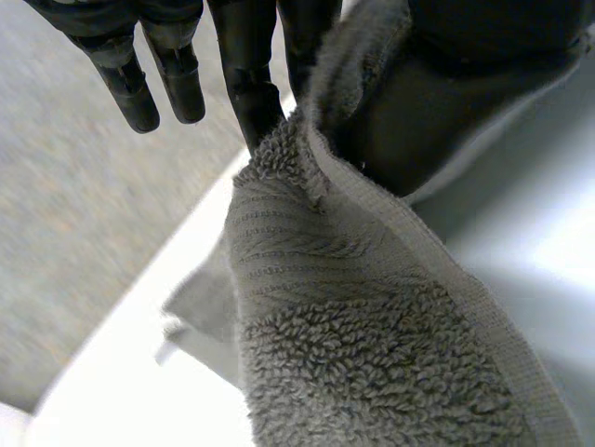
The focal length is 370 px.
**Question:** Would you say pixel (82, 296) is behind pixel (577, 362), depth-wise, from the camera's view? Answer in JSON.
**Answer:** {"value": true}

**Question:** Any idea how far pixel (50, 368) is from pixel (48, 377)? Use centimeters. Answer in JSON.
**Answer:** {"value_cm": 1.5}

**Question:** Tell me the distance from the viewpoint to pixel (48, 377). Use centimeters. Answer in JSON.
**Answer:** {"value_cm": 57.0}

**Question:** Depth to pixel (50, 368), please. Use centimeters. Answer in JSON.
**Answer:** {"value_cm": 57.1}

**Question:** camera distance: pixel (552, 310) less than pixel (145, 166)? Answer in JSON.
**Answer:** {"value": true}

**Question:** Need depth of pixel (65, 214) from the camera. Use centimeters. Answer in JSON.
**Answer:** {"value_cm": 56.3}

**Question:** I need the actual distance from pixel (145, 166) to pixel (82, 296), not the on-screen one. Use centimeters. Answer in JSON.
**Answer:** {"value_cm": 23.4}

